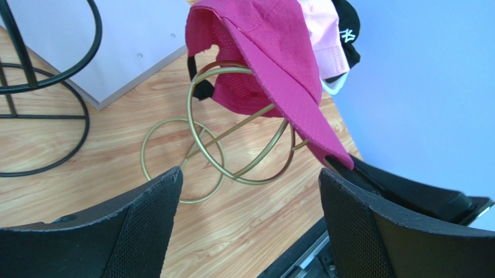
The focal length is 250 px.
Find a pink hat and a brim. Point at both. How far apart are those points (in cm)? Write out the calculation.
Pink hat: pixel (256, 30), depth ≈ 20.8 cm
Brim: pixel (296, 105), depth ≈ 20.7 cm
Difference in the image plane ≈ 7.1 cm
Depth difference = 20.8 - 20.7 = 0.1 cm
Total distance = √(difference in the image plane² + depth difference²) = √(7.1² + 0.1²) = 7.1 cm
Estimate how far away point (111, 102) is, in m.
0.37
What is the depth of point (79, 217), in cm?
7.5
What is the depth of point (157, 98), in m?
0.42
